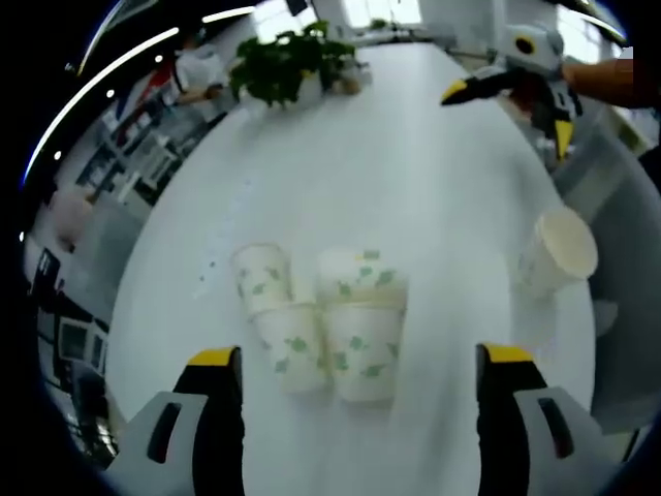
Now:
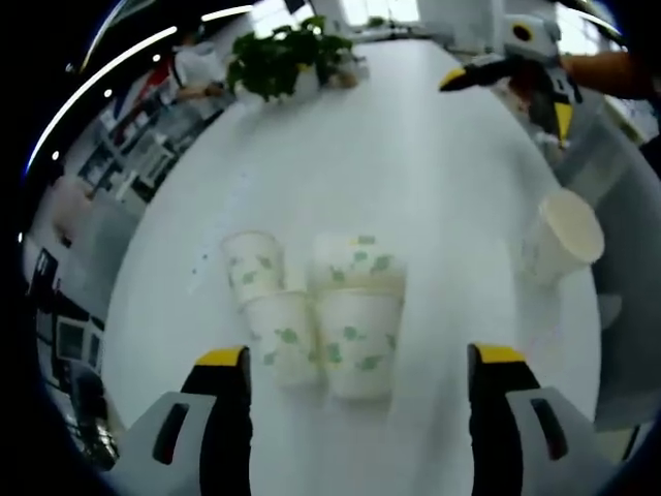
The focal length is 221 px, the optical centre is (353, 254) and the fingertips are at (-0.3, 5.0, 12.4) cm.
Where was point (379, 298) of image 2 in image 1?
[383, 310]
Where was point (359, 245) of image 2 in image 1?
[365, 260]
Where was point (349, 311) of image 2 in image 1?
[355, 323]
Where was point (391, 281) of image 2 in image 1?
[394, 294]
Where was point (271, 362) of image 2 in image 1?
[282, 369]
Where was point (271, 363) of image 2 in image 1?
[282, 370]
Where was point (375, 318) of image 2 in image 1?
[379, 329]
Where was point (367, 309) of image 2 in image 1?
[372, 321]
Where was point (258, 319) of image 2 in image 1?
[269, 330]
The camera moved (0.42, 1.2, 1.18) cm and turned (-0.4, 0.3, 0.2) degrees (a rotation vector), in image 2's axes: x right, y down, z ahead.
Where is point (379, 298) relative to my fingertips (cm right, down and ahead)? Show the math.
In image 1: (383, 310)
Lens distortion: too large to triangulate
Depth ≈ 16.5 cm
Right of the camera = (x − centre x) × depth ÷ focal length = (379 − 353) × 16.5 ÷ 221 = 1.9 cm
Down from the camera = (y − centre y) × depth ÷ focal length = (298 − 254) × 16.5 ÷ 221 = 3.3 cm
From the fingertips = (right, down, depth) − fingertips = (1.9, 3.3, 16.5) − (-0.3, 5.0, 12.4) = (2.2, -1.7, 4.1) cm
Between the fingers? no
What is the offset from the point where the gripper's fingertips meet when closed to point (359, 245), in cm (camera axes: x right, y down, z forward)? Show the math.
In image 1: (365, 260)
Lens distortion: small
With the camera's turn undone = (365, 260) rotated by (0.4, -0.3, -0.2) degrees = (364, 258)
Parallax in y = 258 − 245 = 13 px
Pixels from centre = 258 − 254 = 4 px
Depth = (focal length × move down − pixels from centre × move ahead) ÷ parallax = (221 × 1.2 − 4 × 1.18) ÷ 13 = (265.2 − 4.72) ÷ 13 = 260.48 ÷ 13 = 20.0 cm
Right of the camera = (x − centre x) × depth ÷ focal length = (359 − 353) × 20.0 ÷ 221 = 0.5 cm
Down from the camera = (y − centre y) × depth ÷ focal length = (245 − 254) × 20.0 ÷ 221 = -0.8 cm
From the fingertips = (right, down, depth) − fingertips = (0.5, -0.8, 20.0) − (-0.3, 5.0, 12.4) = (0.8, -5.8, 7.6) cm
Between the fingers? no
